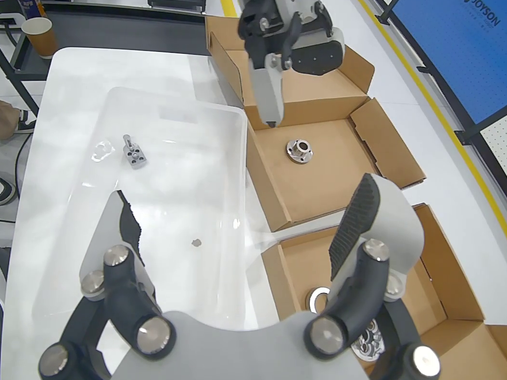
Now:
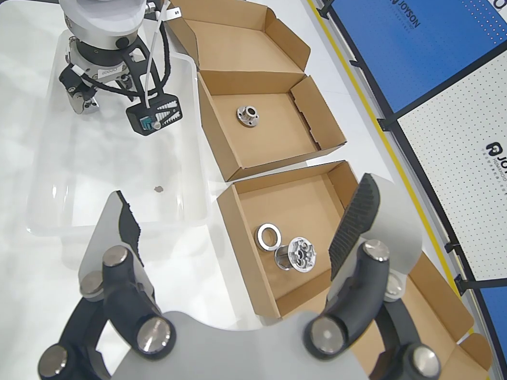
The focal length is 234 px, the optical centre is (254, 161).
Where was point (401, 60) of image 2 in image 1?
[481, 63]
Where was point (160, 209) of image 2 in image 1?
[197, 265]
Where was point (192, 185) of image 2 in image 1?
[233, 241]
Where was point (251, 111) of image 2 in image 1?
[303, 145]
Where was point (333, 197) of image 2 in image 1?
hidden
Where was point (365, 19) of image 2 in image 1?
[432, 20]
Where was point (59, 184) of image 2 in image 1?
hidden
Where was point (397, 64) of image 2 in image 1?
[476, 68]
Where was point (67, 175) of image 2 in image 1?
hidden
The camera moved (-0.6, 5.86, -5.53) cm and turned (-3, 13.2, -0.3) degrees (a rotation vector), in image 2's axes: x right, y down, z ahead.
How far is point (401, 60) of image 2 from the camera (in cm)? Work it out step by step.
Match in image 1: (481, 63)
Lens distortion: too large to triangulate
Estimated depth ~ 155.2 cm
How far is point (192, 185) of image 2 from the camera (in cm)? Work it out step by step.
Match in image 1: (233, 241)
Lens distortion: small
Corrected for the turn = (233, 241) rotated by (3, -13.2, 0.3) degrees = (177, 231)
Parallax in y = 231 - 185 = 46 px
Pixels from centre = 231 - 161 = 70 px
Depth = (focal length * move down - pixels from centre * move ahead) / parallax = (234 * 5.86 - 70 * (-5.53)) / 46 = (1371.24 - (-387.1)) / 46 = 1758.34 / 46 = 38.2 cm
